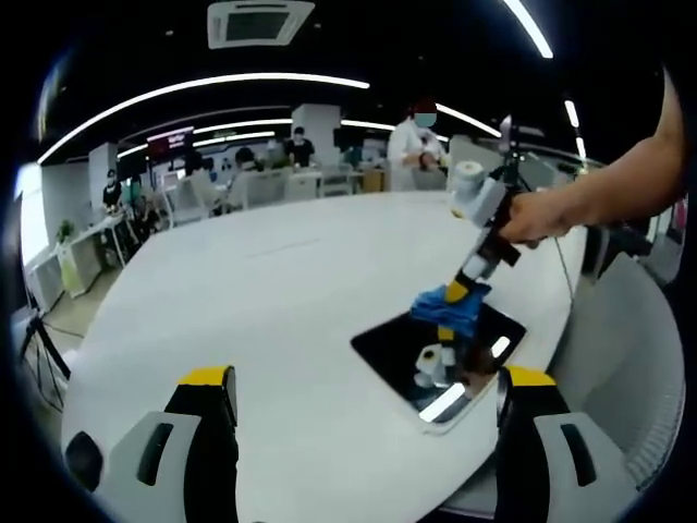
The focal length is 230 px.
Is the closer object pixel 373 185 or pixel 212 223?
pixel 212 223

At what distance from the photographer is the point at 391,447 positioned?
160 mm

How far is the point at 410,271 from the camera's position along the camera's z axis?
18.47 inches

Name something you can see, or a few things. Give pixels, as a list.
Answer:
- mirror (438, 351)

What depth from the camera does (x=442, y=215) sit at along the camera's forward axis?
95.0 centimetres

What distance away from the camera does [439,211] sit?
3.279ft

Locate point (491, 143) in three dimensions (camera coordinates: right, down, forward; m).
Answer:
(3.138, -2.893, 4.271)

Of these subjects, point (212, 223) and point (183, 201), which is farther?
point (183, 201)

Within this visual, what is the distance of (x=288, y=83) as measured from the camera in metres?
3.423

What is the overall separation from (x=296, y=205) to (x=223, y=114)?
4.472 meters

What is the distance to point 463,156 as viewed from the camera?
1111 mm

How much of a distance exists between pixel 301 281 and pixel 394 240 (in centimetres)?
31.1

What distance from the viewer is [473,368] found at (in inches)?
9.20

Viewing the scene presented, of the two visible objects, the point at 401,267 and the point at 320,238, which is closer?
the point at 401,267

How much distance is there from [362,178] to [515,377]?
3841mm

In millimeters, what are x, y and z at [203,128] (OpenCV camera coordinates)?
(-3304, -2898, 3397)

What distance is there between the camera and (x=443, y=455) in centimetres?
14.5

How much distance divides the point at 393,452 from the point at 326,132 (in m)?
5.097
